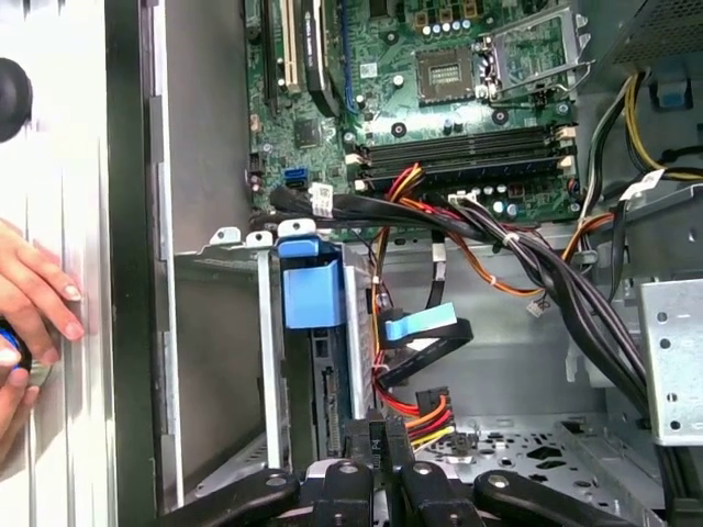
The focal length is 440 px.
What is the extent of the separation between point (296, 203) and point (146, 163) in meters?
0.10

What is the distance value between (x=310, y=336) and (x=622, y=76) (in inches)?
11.01

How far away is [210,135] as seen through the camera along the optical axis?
28.9 cm

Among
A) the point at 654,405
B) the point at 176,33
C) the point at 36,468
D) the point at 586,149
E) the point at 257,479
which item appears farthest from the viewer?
the point at 36,468

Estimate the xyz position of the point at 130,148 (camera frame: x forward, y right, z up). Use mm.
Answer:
(193, -98, 53)

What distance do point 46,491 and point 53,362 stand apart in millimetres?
115

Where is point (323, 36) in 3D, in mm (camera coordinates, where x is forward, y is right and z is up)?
(273, -16, 146)

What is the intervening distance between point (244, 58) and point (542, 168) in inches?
9.90

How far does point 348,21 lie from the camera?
0.34 metres

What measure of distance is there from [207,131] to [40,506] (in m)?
0.37

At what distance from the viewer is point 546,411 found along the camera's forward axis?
1.036 ft

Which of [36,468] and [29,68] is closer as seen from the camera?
[36,468]

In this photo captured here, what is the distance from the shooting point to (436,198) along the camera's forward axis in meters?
0.28

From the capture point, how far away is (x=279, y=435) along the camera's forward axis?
19.4 cm

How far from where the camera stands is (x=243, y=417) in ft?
0.97

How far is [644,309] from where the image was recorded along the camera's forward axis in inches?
6.47

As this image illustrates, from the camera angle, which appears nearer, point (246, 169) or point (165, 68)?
point (165, 68)

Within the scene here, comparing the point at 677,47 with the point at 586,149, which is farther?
the point at 586,149

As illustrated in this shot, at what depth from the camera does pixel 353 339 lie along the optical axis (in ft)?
0.65

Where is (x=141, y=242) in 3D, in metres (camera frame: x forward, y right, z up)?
(0.189, -0.090, 0.011)

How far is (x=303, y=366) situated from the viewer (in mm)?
194

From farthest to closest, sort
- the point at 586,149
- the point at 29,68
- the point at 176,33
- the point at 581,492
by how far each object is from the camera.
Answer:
the point at 29,68 → the point at 586,149 → the point at 176,33 → the point at 581,492

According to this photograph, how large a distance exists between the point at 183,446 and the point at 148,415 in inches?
1.77
